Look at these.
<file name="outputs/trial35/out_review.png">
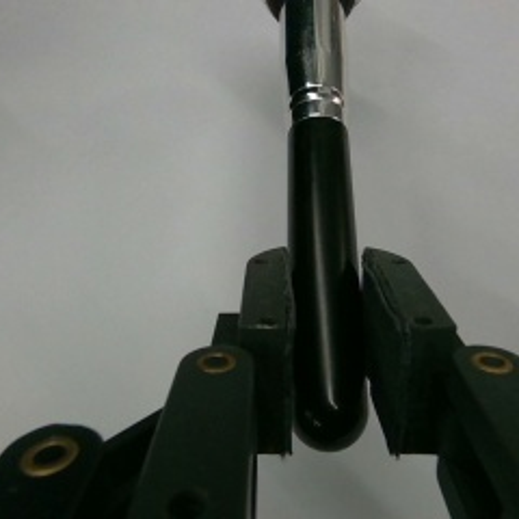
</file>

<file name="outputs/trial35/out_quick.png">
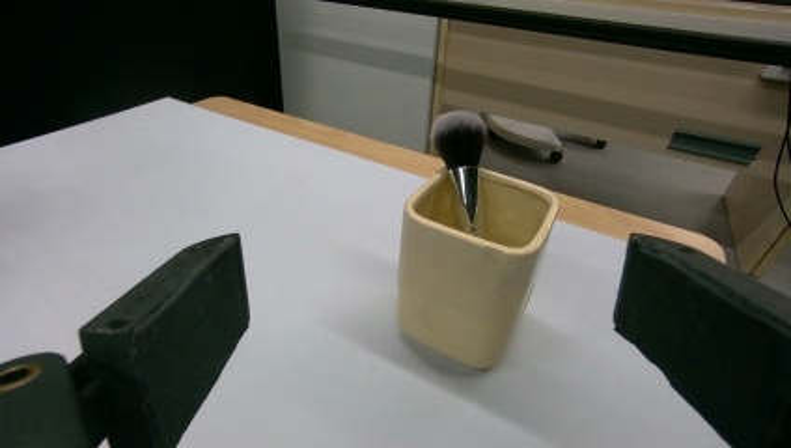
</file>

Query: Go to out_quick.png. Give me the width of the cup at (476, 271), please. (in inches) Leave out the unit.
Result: 3.0
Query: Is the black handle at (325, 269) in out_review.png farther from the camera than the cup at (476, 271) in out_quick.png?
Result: No.
